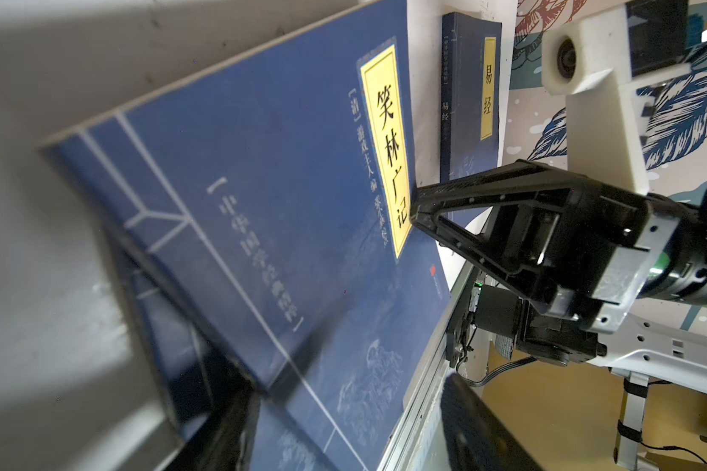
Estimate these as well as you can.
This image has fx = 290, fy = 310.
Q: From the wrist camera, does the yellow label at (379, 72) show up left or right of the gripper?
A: Right.
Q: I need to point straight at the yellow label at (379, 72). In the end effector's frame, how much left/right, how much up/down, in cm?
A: Right 1.4 centimeters, up 8.7 centimeters.
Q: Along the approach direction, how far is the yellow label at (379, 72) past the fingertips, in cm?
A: 6.2 centimeters.
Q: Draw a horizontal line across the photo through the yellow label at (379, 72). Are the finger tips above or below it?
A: Below.
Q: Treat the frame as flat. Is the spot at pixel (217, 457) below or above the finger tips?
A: Below.
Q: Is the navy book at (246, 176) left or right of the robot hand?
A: Left.
